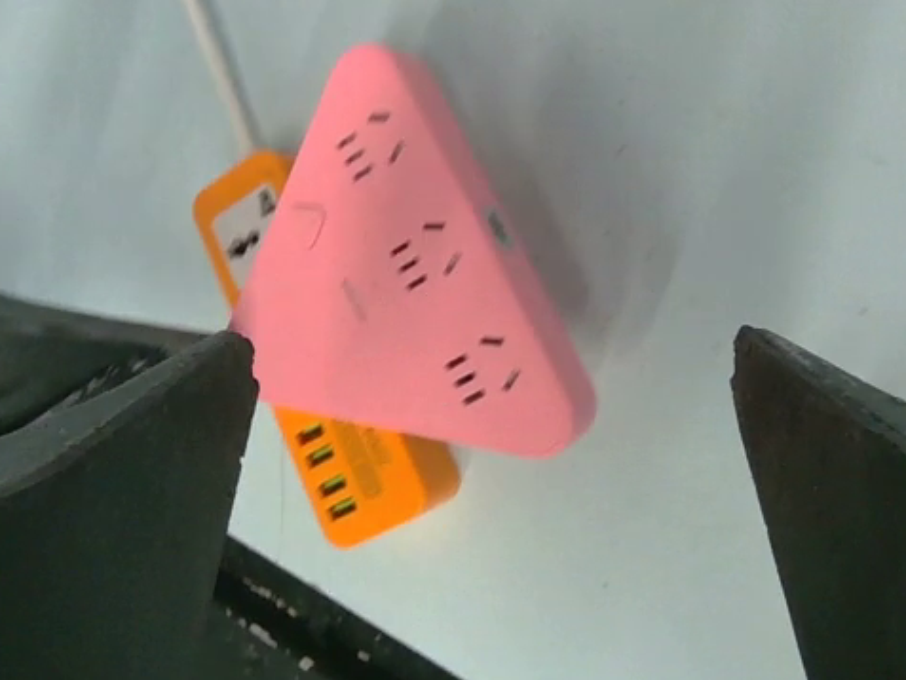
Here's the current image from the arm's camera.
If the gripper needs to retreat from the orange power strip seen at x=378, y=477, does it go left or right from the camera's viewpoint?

Right.

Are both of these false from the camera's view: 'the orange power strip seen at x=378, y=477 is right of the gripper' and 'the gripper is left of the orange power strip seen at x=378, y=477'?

Yes.

